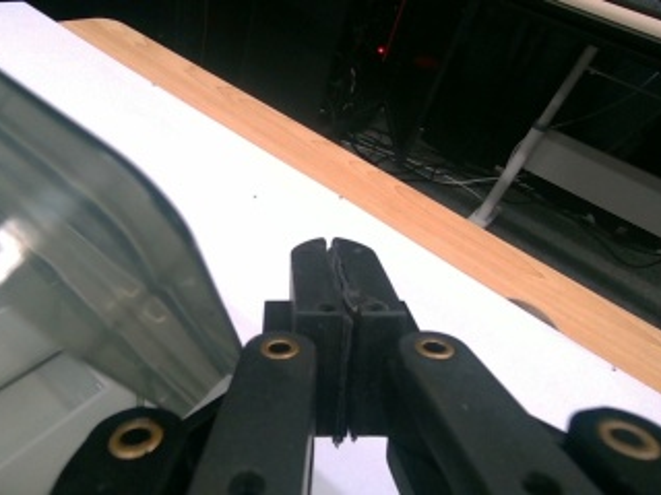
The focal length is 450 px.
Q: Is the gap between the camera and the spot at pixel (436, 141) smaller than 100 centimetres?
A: No
